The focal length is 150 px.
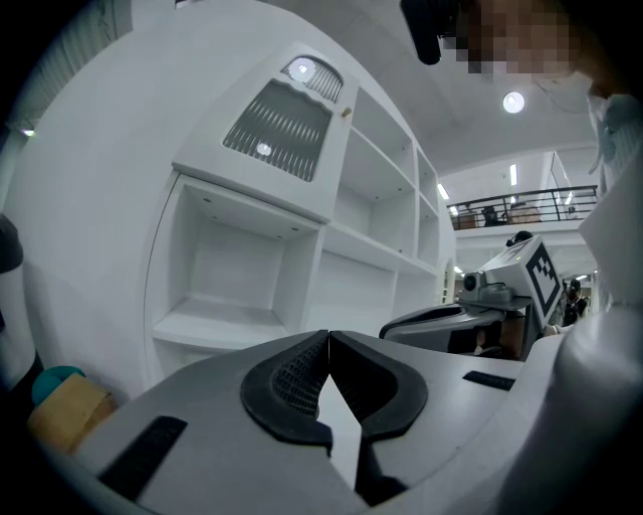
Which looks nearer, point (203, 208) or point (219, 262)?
point (203, 208)

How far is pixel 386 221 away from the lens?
64.5cm

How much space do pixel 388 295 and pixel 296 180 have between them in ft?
2.562

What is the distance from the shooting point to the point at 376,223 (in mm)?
692

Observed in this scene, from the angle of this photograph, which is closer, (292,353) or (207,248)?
(292,353)

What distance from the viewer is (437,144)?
3161 millimetres

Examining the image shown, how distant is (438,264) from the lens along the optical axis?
0.676 m

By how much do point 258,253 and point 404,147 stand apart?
0.840m

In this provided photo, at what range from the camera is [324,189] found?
11.32 inches

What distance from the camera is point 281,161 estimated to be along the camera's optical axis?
24.3cm

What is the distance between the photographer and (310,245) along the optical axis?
0.315 metres

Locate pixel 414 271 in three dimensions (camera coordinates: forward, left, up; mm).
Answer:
(656, -422, -64)

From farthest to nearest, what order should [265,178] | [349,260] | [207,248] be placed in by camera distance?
[349,260], [207,248], [265,178]

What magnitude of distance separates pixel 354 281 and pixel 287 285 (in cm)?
37.4

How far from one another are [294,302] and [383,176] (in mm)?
548

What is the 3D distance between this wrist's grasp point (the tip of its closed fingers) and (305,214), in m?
0.217

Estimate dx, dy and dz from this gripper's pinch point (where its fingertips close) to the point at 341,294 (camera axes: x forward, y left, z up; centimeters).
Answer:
(52.6, -6.0, -10.4)

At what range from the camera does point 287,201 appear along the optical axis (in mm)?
247

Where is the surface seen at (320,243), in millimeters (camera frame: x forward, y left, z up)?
(302, 8, 27)

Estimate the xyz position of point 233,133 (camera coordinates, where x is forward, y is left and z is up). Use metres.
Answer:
(0.193, 0.157, 0.213)

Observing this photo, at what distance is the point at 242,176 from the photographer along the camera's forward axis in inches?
8.07

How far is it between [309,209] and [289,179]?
65 mm

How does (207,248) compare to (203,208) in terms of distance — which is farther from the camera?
(207,248)

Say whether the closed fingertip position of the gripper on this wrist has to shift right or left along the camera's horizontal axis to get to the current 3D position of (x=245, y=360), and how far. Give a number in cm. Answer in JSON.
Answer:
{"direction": "left", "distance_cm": 4.7}

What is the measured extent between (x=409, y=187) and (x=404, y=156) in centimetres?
22.6

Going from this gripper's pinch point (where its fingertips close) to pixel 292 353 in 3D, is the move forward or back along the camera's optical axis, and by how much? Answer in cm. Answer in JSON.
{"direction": "back", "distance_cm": 3.7}

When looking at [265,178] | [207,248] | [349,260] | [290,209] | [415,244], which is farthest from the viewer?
[349,260]
